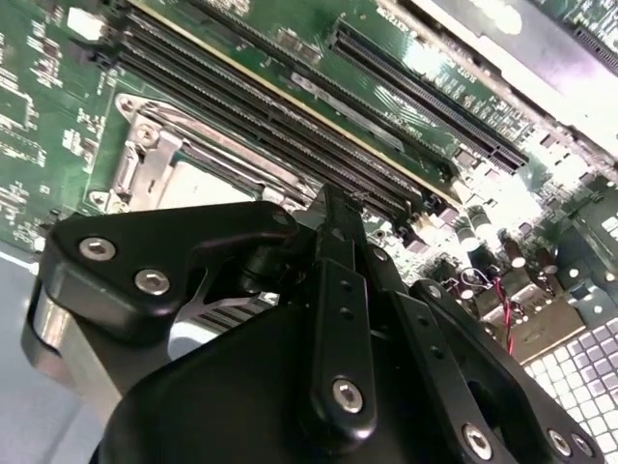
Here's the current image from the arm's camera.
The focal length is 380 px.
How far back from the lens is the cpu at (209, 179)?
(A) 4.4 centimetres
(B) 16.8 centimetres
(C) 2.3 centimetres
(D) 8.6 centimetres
B
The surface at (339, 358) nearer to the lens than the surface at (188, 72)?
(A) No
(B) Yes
B
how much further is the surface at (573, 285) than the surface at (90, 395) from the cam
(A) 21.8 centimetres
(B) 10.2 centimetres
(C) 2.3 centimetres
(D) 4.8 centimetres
B
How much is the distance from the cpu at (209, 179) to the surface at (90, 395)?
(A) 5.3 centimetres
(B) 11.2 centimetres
B
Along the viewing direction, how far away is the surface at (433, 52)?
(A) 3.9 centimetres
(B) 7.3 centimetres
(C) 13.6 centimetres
C
